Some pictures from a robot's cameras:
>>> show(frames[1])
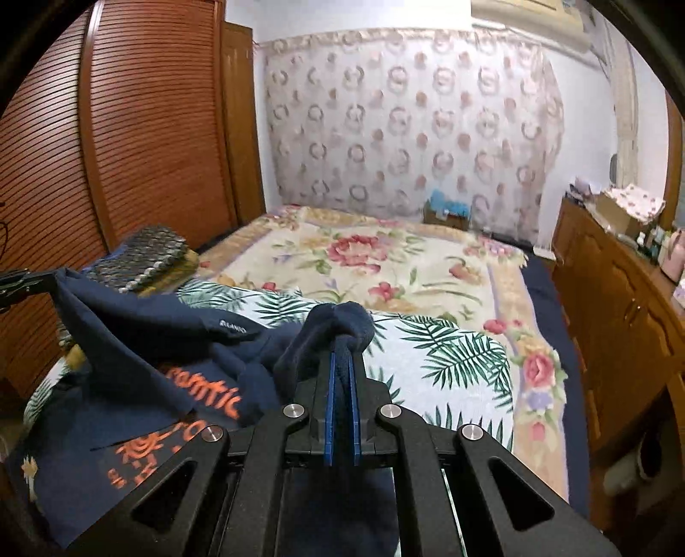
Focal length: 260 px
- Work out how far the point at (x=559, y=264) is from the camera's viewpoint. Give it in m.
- 1.39 m
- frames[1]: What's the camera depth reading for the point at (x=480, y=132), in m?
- 1.35 m
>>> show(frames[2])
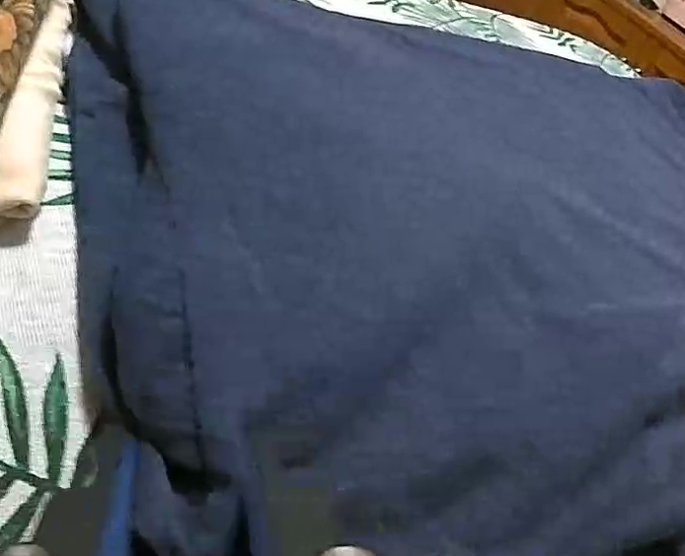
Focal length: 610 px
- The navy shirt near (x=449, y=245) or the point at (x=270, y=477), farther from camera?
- the navy shirt near (x=449, y=245)
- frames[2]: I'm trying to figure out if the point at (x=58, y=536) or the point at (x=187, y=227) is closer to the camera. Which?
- the point at (x=58, y=536)
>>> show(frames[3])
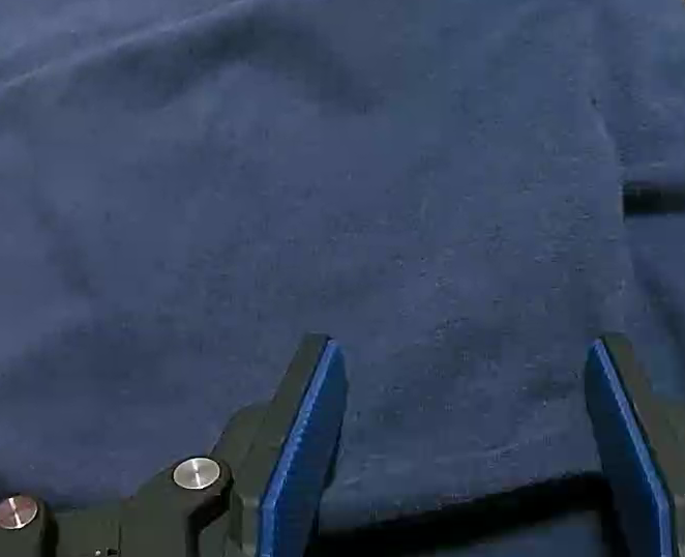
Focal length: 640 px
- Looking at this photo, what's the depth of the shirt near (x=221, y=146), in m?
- 0.18 m
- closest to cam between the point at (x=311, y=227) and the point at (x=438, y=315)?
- the point at (x=438, y=315)
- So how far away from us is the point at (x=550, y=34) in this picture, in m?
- 0.18 m
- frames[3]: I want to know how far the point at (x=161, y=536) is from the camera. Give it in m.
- 0.07 m
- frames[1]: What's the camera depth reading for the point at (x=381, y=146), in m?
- 1.67 m
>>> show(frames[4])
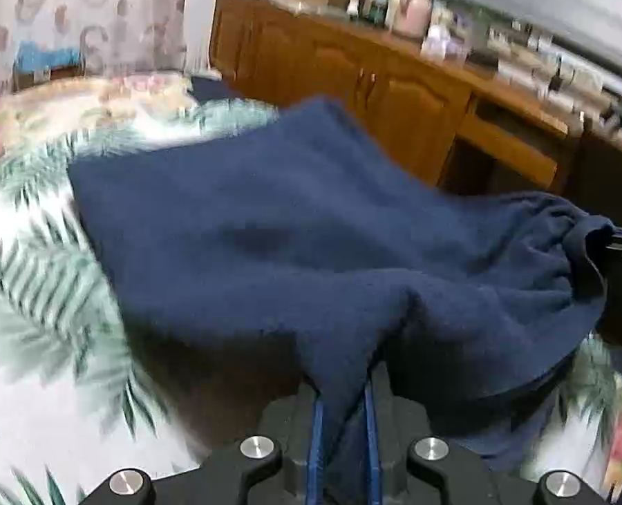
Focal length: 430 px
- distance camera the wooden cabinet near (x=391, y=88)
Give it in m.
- 1.33 m
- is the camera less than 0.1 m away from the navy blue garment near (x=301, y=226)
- no
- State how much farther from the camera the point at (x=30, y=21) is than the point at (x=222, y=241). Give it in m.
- 1.14 m
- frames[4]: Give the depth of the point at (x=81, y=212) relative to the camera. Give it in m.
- 0.27 m
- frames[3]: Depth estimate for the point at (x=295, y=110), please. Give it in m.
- 0.19 m
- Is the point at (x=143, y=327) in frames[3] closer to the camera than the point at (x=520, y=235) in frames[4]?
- yes
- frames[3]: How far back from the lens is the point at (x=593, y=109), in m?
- 0.16 m
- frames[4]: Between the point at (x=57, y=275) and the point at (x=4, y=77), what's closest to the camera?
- the point at (x=57, y=275)
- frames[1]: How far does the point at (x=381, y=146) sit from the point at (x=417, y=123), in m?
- 0.32 m
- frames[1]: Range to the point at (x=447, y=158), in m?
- 1.56 m
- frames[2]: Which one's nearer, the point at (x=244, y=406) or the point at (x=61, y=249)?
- the point at (x=244, y=406)
